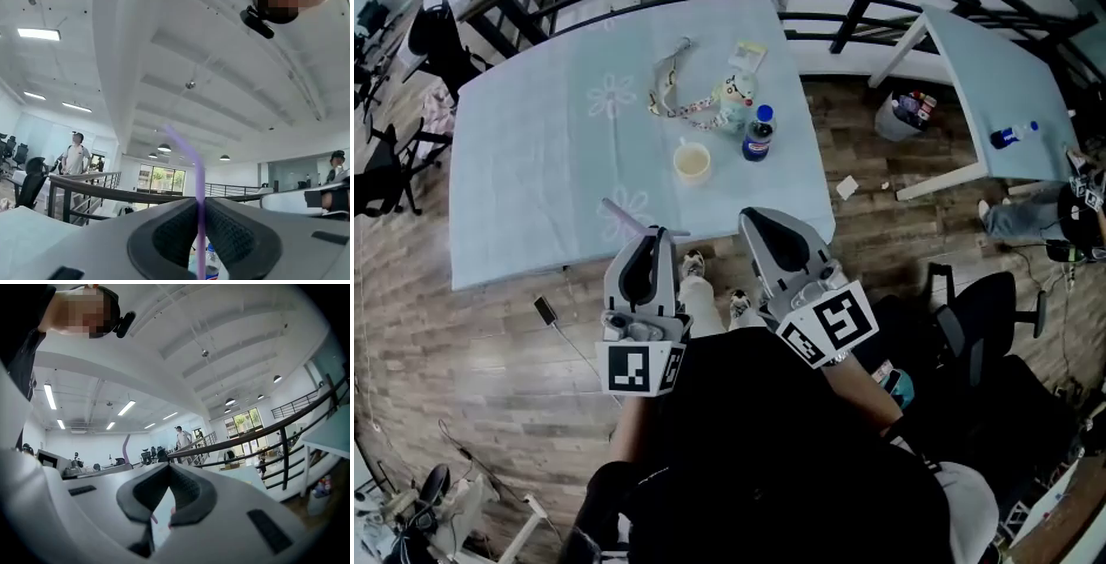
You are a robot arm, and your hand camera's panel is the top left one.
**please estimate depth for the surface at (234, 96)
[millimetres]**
3583 millimetres

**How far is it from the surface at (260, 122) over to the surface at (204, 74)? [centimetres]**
363.4 centimetres

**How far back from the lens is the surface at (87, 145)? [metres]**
4.911 metres

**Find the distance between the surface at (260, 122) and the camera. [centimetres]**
465.3 centimetres

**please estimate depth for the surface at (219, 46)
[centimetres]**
207.3 centimetres

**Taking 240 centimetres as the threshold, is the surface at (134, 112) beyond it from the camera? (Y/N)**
Y

